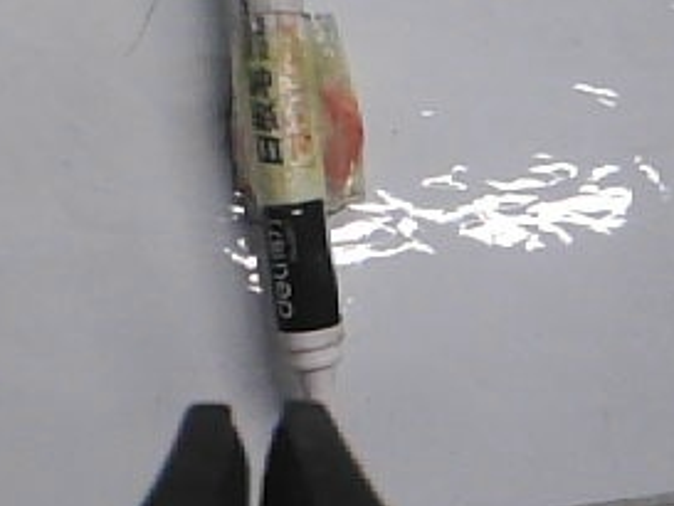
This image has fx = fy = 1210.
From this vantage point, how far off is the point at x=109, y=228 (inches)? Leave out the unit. 10.9
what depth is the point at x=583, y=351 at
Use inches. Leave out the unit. 11.5
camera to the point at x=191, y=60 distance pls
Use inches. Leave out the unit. 10.9
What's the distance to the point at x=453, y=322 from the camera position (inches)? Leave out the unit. 11.3
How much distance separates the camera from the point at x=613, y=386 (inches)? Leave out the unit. 11.6
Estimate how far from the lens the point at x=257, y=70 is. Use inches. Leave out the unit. 10.0
